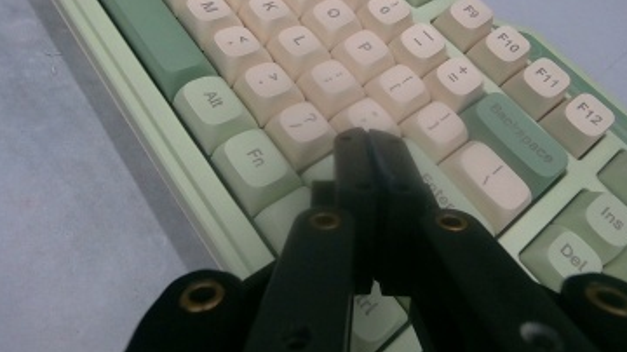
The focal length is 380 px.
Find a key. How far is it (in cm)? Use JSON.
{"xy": [248, 161], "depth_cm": 10.6}
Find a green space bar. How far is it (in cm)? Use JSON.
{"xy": [173, 60], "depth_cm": 11.9}
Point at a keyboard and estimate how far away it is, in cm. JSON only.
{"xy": [263, 46], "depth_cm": 13.4}
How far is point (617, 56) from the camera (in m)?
0.221
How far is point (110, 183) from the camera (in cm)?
12.3
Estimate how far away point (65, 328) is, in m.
0.101
